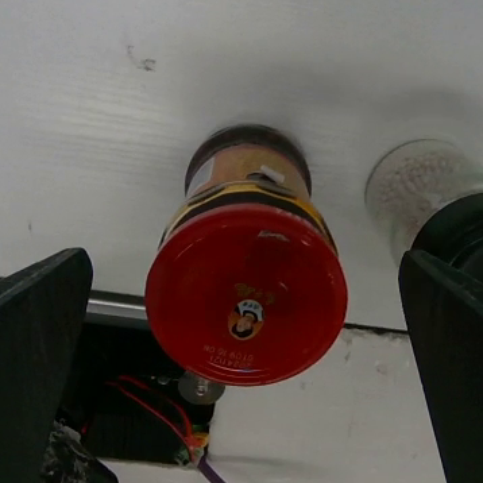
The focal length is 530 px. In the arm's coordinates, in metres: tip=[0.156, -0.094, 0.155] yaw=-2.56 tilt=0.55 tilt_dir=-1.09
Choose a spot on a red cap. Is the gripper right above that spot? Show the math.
Red cap: pixel (247, 292)
Spot straight below the gripper: (244, 245)
Offset right in the image ≈ 0.001 m
Offset up in the image ≈ -0.016 m
Image right, in the arm's axes = (cos(yaw), sin(yaw)) = (cos(-2.56), sin(-2.56)) = (-0.836, -0.549)
Image up, in the arm's axes = (-sin(yaw), cos(yaw)) = (0.549, -0.836)
Move = offset right × image right + offset up × image up = 0.001 × (-0.836, -0.549) + (-0.016) × (0.549, -0.836) = (-0.010, 0.013) m
Target = tip + move = (0.156, -0.094) + (-0.010, 0.013) = (0.146, -0.081) m
Distance to move = √((-0.010)² + 0.013²) = 0.016 m
Lined up (within 0.02 m)? 0.016 < 0.02, so yes
